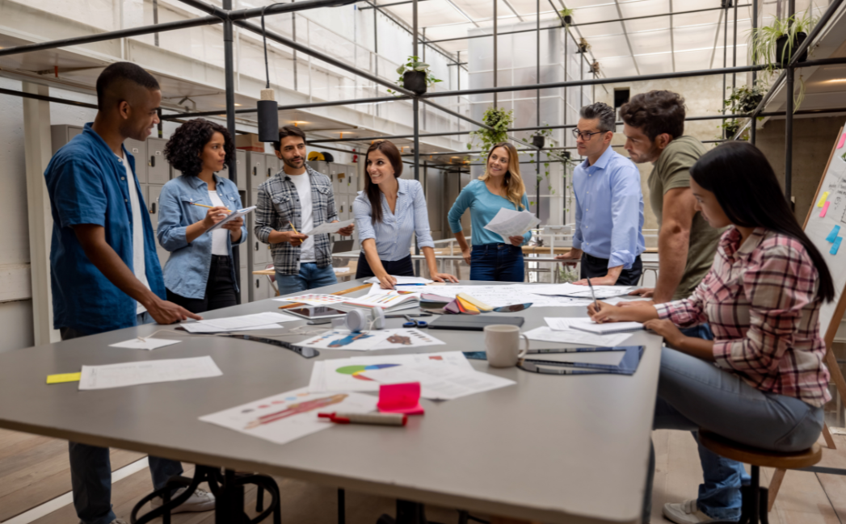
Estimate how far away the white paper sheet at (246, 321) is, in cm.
197.9
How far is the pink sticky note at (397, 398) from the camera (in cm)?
108.5
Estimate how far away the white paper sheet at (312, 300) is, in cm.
246.6
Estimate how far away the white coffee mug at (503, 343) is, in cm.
135.9
